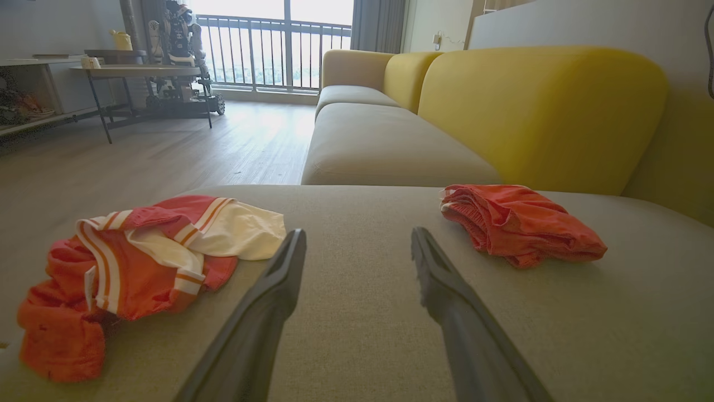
Q: I'd like the distance from the camera to the table @ (140, 72). Reply in plain English.
A: From the viewpoint of this photo, the table @ (140, 72) is 1779 millimeters away.
Q: I'd like the distance from the camera to the spot at (550, 163). Reply in plain English.
A: From the viewpoint of this photo, the spot at (550, 163) is 722 millimeters away.
Q: I'd like the distance from the camera to the crumpled garment @ (140, 263). Reply in plain English.
A: From the viewpoint of this photo, the crumpled garment @ (140, 263) is 250 millimeters away.
